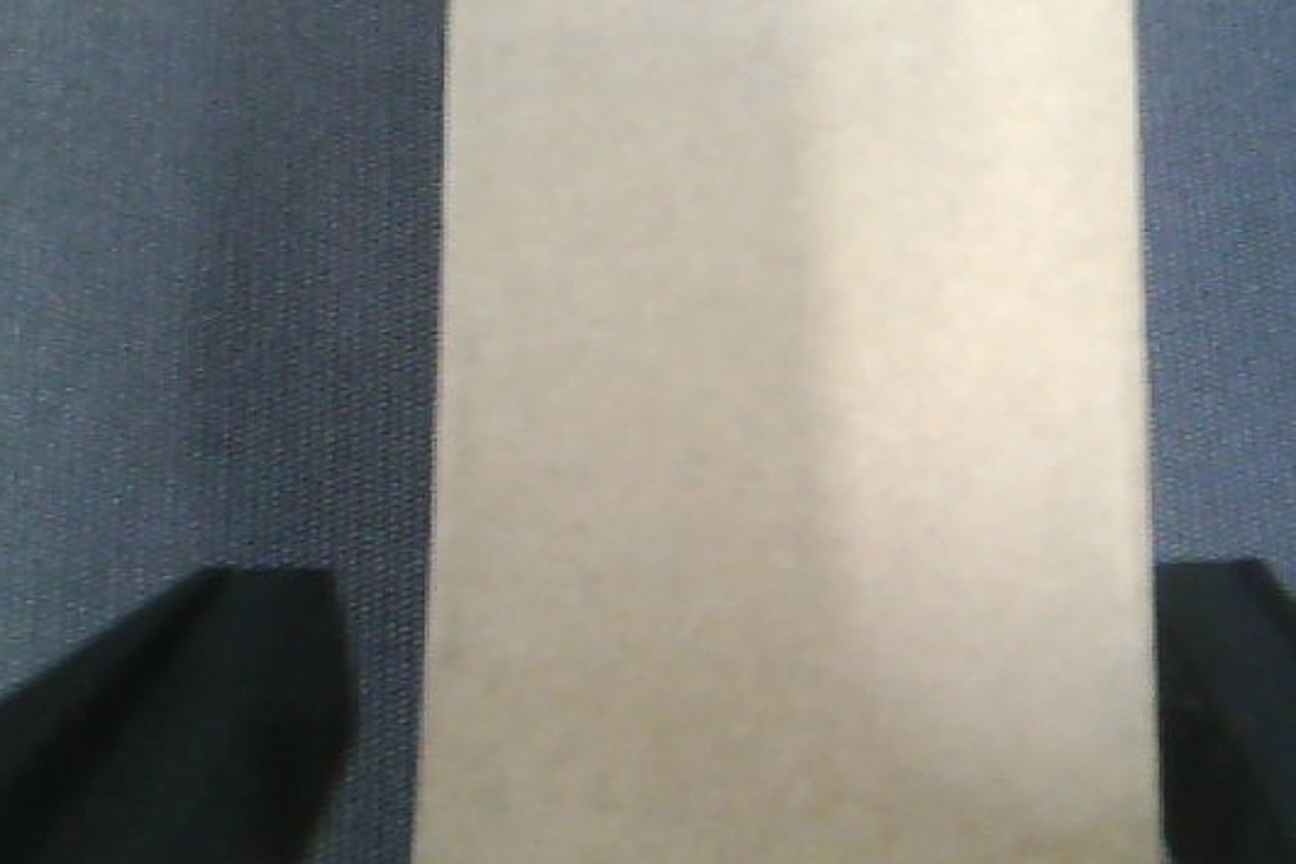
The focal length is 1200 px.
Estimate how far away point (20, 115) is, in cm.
24.2
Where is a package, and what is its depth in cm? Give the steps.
Pixel: (784, 255)
Opposite edges: (440, 349), (1143, 349)
Apparent span = 1143 - 440 = 703 px
Real span ≈ 4.8 cm
Depth = focal length × real span / apparent span = 1200 × 4.8 / 703 = 8.2 cm
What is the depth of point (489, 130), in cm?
8.6
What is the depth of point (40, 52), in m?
0.244
